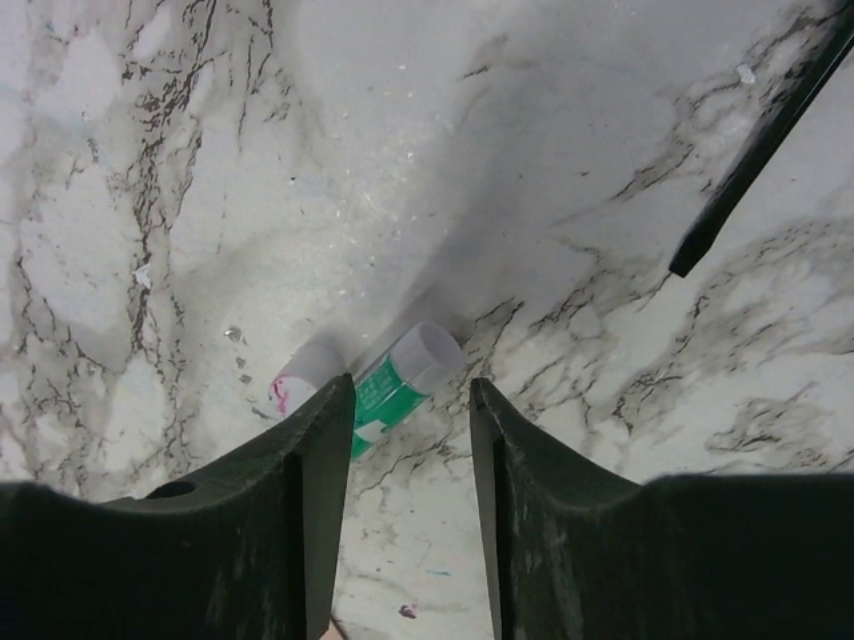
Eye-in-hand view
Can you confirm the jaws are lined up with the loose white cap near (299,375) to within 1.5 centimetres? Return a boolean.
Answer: False
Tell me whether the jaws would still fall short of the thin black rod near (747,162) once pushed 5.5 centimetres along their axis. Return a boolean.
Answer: False
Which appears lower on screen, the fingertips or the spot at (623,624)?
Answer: The spot at (623,624) is lower in the shot.
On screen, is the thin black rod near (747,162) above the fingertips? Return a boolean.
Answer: True.
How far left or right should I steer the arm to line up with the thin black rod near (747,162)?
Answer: That's 8.4 centimetres right.
